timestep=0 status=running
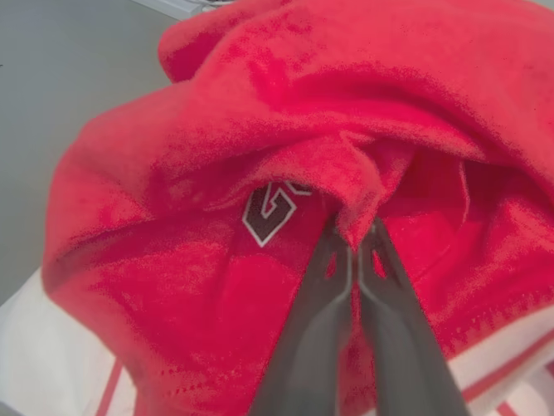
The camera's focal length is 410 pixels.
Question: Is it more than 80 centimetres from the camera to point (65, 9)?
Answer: yes

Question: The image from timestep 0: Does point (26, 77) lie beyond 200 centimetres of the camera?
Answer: no

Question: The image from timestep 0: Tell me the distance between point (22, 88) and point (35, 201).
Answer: 27.3 centimetres

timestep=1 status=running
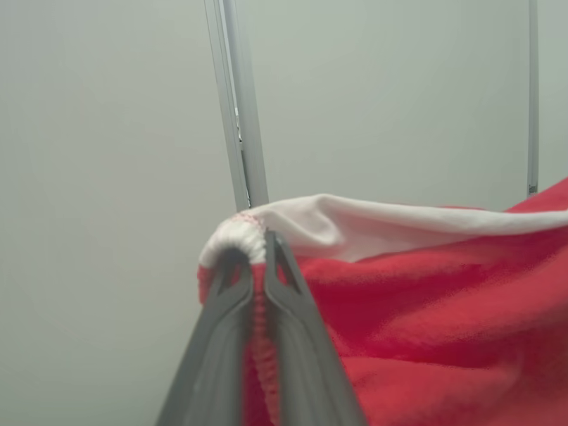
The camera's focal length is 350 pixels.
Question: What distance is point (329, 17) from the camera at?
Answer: 73.9 centimetres

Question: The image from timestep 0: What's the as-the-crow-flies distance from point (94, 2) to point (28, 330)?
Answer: 100.8 centimetres

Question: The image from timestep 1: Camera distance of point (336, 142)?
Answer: 79.7 centimetres

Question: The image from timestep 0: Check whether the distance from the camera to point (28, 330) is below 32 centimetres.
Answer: yes

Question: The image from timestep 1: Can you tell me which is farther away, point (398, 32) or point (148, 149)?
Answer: point (398, 32)

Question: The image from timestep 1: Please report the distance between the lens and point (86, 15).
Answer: 52.2 centimetres

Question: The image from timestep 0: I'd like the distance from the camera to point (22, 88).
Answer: 84.7 centimetres

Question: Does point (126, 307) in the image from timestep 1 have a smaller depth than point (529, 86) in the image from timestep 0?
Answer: no

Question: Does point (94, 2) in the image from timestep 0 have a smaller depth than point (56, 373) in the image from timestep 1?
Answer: no

